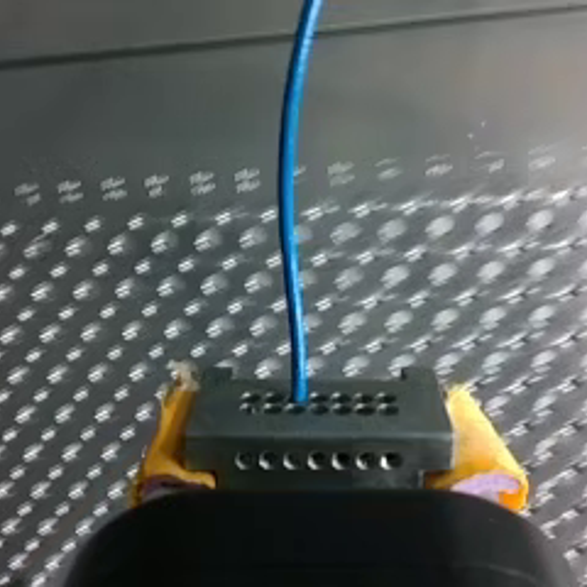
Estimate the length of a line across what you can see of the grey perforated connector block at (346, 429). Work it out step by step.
True size ≈ 4.0 cm
Endpoints: (187, 429), (451, 429)
Apparent size = 451 - 187 = 264 px
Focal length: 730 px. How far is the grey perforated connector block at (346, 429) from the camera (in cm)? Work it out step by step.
Distance = focal length × true size / apparent size = 730 × 4.0 / 264 = 11.1 cm
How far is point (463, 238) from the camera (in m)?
0.304
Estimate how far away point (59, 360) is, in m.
0.345
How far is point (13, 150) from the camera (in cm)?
32.3
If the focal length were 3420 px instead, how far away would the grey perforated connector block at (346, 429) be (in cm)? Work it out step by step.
Distance = focal length × true size / apparent size = 3420 × 4.0 / 264 = 51.8 cm
